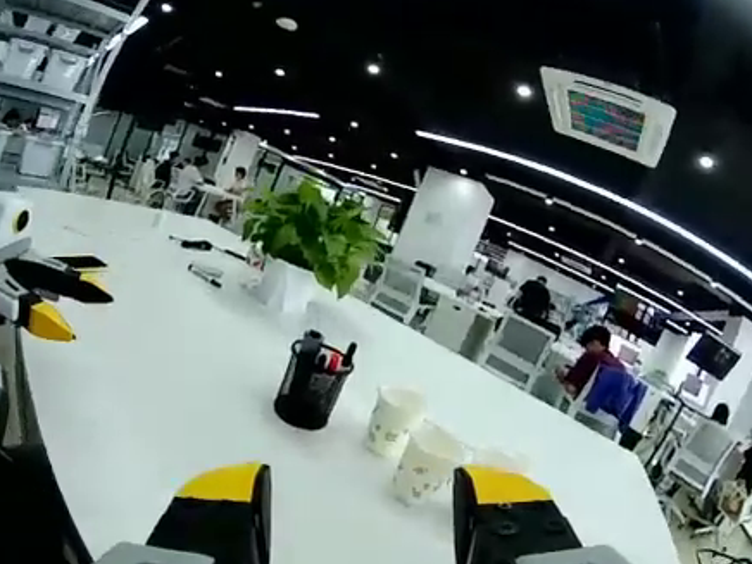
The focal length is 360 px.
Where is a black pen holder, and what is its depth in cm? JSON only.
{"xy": [309, 392], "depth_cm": 45.9}
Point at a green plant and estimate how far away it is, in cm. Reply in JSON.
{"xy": [328, 238], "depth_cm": 82.4}
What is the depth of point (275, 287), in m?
0.896
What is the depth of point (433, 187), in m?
4.818
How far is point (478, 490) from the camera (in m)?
0.085
